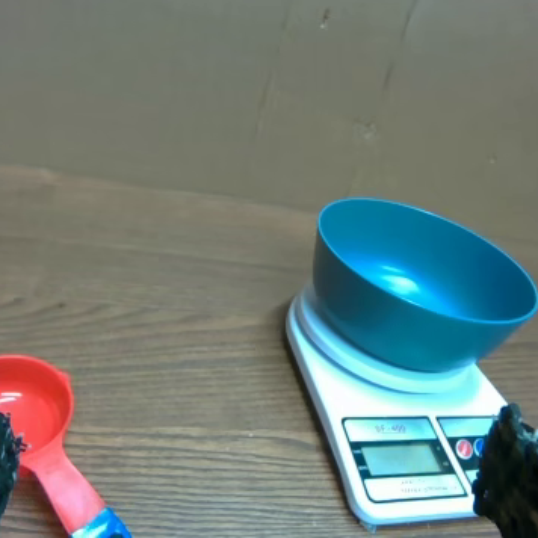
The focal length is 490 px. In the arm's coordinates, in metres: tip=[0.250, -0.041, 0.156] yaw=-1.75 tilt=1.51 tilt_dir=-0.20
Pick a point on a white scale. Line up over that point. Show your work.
White scale: pixel (404, 417)
Where the gripper would land: below the image
Error right in the image ~ 0.139 m
Error up in the image ~ 0.168 m
Image right, in the arm's axes = (cos(yaw), sin(yaw)) = (cos(-1.75), sin(-1.75)) = (-0.178, -0.984)
Image up, in the arm's axes = (-sin(yaw), cos(yaw)) = (0.984, -0.178)
Move = error right * image right + error up * image up = 0.139 * (-0.178, -0.984) + 0.168 * (0.984, -0.178) = (0.141, -0.167) m
Goal = tip + move = (0.250, -0.041) + (0.141, -0.167) = (0.391, -0.208) m
Distance to move = sqrt(0.141**2 + (-0.167)**2) = 0.219 m
Lined up before moving (within 0.02 m)? 0.219 >= 0.02, so no
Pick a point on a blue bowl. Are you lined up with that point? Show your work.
Blue bowl: pixel (384, 298)
Where the gripper would land: below the image
Error right in the image ~ 0.099 m
Error up in the image ~ 0.187 m
Image right, in the arm's axes = (cos(yaw), sin(yaw)) = (cos(-1.75), sin(-1.75)) = (-0.178, -0.984)
Image up, in the arm's axes = (-sin(yaw), cos(yaw)) = (0.984, -0.178)
Move = error right * image right + error up * image up = 0.099 * (-0.178, -0.984) + 0.187 * (0.984, -0.178) = (0.166, -0.131) m
Goal = tip + move = (0.250, -0.041) + (0.166, -0.131) = (0.416, -0.172) m
Distance to move = sqrt(0.166**2 + (-0.131)**2) = 0.211 m
Lined up (within 0.02 m)? 0.211 >= 0.02, so no
